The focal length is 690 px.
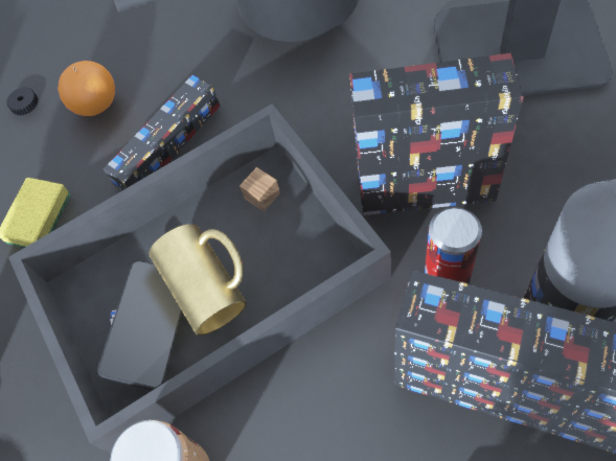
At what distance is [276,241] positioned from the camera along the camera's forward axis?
87.4cm

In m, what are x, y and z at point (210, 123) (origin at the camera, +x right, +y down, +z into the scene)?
(-0.140, -0.153, 0.975)

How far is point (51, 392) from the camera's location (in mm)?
818

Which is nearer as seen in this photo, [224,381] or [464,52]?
[224,381]

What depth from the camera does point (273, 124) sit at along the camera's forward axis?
887mm

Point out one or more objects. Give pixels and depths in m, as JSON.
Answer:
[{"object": "box", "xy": [434, 132], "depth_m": 0.726}, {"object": "can", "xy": [453, 244], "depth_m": 0.703}, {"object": "gear", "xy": [22, 100], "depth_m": 1.017}]

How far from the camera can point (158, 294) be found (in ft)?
2.70

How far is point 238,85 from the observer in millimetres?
1001

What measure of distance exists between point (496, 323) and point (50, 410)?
52.8 cm

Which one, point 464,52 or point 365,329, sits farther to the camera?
point 464,52

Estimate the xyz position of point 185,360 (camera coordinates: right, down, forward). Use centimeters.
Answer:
(-14.6, 15.4, 81.5)

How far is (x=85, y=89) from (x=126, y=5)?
13.0 centimetres

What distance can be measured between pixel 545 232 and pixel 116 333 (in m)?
0.52

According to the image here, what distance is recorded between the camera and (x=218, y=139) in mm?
868

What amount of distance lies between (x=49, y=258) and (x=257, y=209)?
27.0cm

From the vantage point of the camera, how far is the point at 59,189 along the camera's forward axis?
0.92 meters

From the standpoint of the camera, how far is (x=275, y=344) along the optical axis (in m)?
0.79
